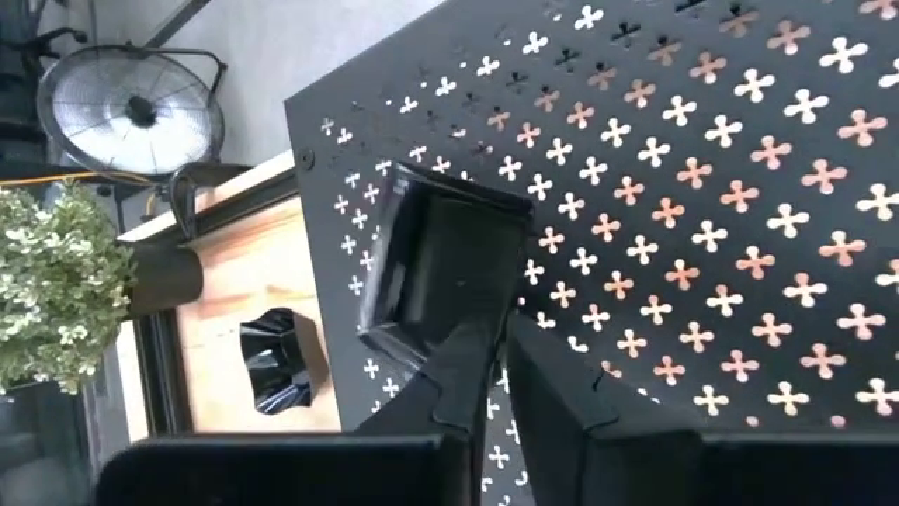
Could you work out the full three-part move from my fingertips to the square mini plate seen at [430, 260], in cm? Number only. Use signs: + is right and up and forward.
(-1.9, 0.8, 2.5)
